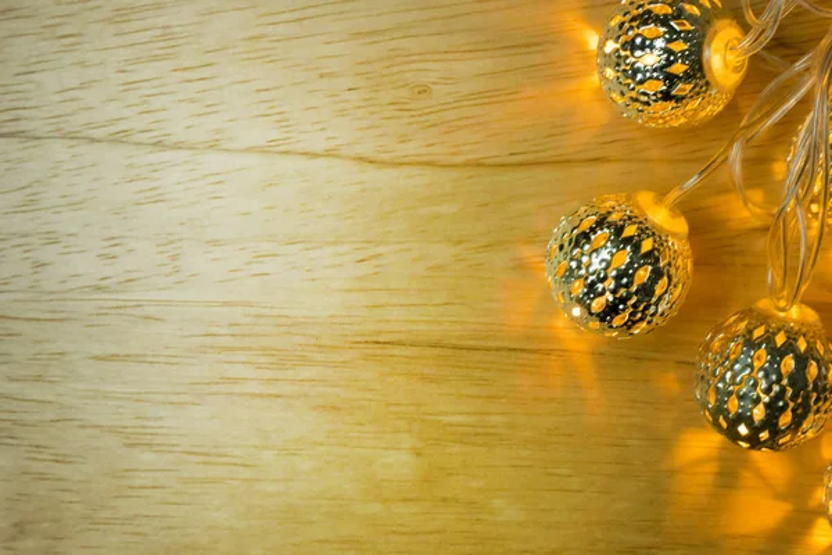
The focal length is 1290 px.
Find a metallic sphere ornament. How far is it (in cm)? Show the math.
Position in the image: (620, 264)
Edges: (559, 304), (685, 222)
Apparent size = √((685 - 559)² + (304 - 222)²) = 150 px
True size ≈ 4.0 cm
Distance from the camera = focal length × true size / apparent size = 1290 × 4.0 / 150 = 34.4 cm
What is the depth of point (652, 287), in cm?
34.1
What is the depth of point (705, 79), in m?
0.34
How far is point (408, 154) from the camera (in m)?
0.38
